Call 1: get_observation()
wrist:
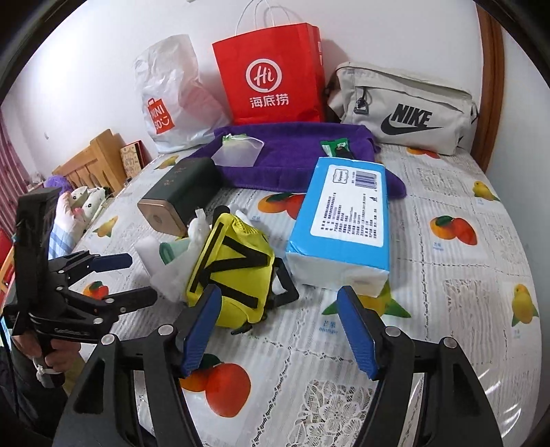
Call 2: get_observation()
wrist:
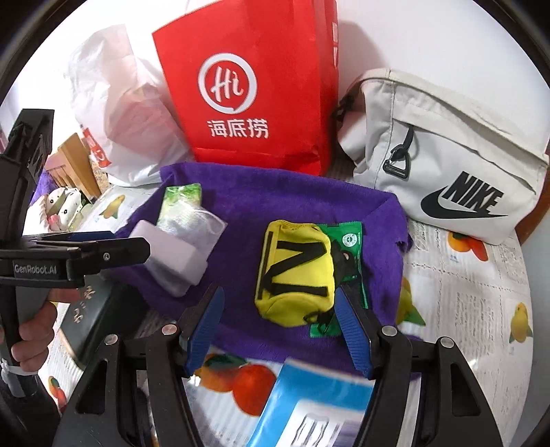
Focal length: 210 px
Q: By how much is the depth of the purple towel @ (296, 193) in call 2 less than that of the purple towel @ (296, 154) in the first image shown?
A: 11.6cm
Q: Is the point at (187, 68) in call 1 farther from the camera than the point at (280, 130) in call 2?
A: yes
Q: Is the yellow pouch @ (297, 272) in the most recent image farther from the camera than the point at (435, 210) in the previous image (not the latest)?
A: no
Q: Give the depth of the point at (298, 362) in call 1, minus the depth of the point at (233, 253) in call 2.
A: -8.2cm
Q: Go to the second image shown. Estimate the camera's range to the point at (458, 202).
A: roughly 18.8cm
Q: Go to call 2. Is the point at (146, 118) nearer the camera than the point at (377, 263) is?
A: no
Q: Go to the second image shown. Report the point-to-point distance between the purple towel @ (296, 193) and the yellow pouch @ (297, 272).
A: roughly 12.3cm
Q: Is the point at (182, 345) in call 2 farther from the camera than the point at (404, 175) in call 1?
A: no
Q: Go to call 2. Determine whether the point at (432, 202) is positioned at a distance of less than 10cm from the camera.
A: no
